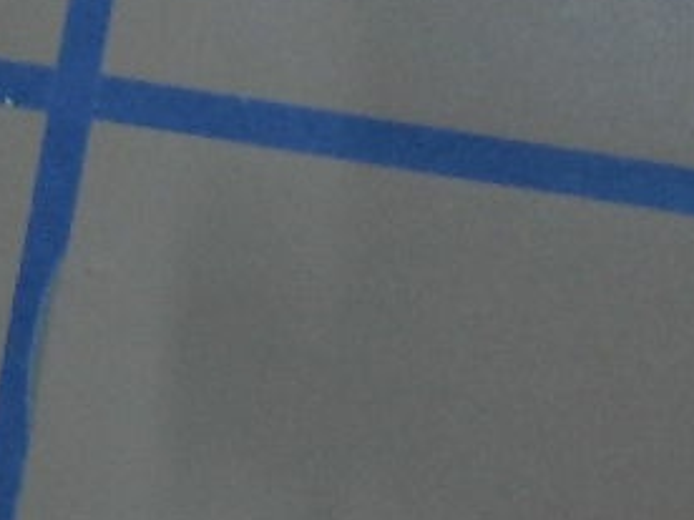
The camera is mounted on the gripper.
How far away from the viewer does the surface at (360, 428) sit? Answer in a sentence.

From the viewpoint of this photo, the surface at (360, 428) is 245 millimetres away.

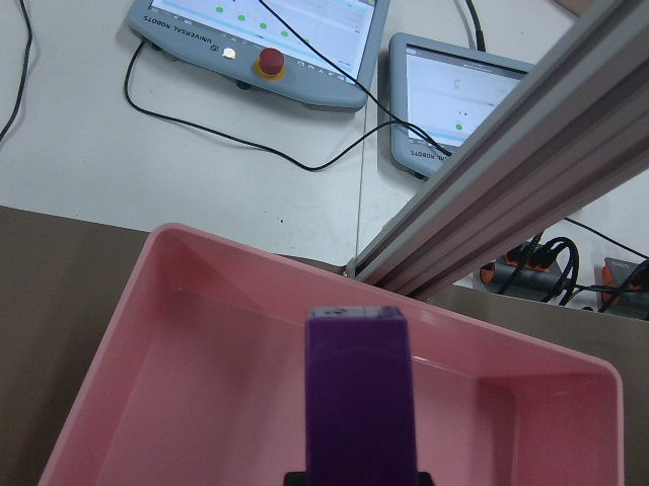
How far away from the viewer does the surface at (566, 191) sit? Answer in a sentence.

From the viewpoint of this photo, the surface at (566, 191) is 223 millimetres away.

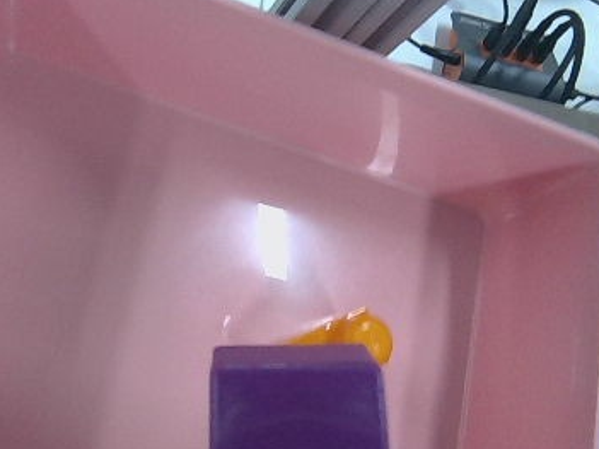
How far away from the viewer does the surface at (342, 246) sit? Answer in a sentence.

From the viewpoint of this photo, the surface at (342, 246) is 460 millimetres away.

